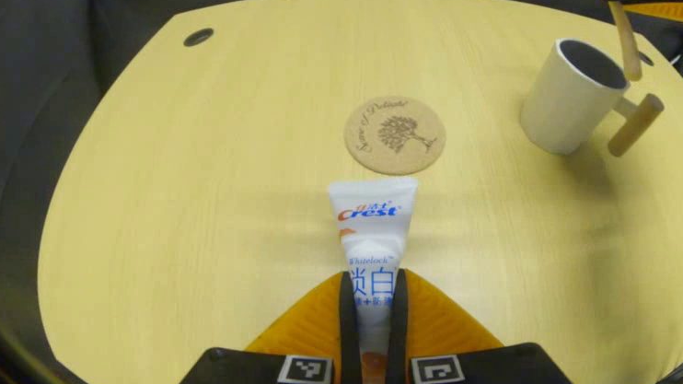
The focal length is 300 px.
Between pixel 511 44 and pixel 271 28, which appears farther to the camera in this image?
pixel 271 28

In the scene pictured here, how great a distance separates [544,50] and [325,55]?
0.34 metres

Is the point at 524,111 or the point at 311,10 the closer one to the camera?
the point at 524,111

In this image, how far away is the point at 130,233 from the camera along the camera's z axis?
24.7cm

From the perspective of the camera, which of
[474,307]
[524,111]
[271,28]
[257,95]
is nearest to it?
[474,307]

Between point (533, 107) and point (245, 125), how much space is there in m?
0.30

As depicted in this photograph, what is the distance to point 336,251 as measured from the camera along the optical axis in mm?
228

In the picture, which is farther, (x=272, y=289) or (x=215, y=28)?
(x=215, y=28)

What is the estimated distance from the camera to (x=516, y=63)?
0.31 m

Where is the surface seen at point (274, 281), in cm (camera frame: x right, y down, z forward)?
(-5.3, 8.1, 22.0)

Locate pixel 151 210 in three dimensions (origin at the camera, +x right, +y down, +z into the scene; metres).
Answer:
(-0.195, 0.029, 0.257)

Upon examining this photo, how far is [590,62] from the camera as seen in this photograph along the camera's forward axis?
0.613 feet

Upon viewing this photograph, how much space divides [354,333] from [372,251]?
5.7cm

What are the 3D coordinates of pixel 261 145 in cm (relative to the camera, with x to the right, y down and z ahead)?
(-8.0, -5.0, 28.1)

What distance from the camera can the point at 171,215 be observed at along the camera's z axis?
0.25 meters

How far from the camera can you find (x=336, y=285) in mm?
138

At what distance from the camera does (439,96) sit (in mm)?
294

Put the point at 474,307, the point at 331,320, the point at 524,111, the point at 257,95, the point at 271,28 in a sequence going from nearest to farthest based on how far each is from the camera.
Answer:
1. the point at 331,320
2. the point at 474,307
3. the point at 524,111
4. the point at 257,95
5. the point at 271,28

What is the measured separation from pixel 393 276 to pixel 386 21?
1.371 ft

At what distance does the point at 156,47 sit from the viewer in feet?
1.36

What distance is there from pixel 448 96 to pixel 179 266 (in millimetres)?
336

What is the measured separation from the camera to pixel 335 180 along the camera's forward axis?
0.26m

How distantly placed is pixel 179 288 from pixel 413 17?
1.662ft
